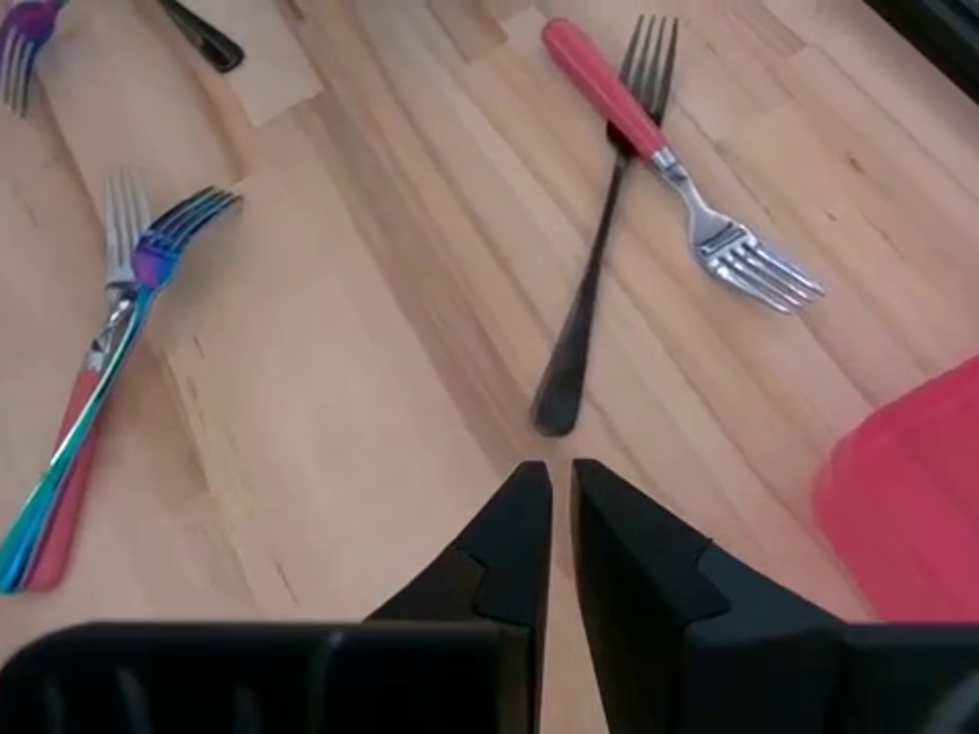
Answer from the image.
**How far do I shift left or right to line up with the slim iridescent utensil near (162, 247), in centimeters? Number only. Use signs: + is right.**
-16.5

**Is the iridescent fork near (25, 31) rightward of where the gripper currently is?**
no

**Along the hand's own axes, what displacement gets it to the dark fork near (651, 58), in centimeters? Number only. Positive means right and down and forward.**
6.3, -8.6, 26.7

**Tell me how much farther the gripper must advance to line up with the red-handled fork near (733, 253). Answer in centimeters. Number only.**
19.5

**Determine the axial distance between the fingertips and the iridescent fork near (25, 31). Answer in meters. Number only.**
0.316

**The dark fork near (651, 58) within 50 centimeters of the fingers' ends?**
yes

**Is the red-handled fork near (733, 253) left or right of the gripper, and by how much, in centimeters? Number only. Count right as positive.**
9.1

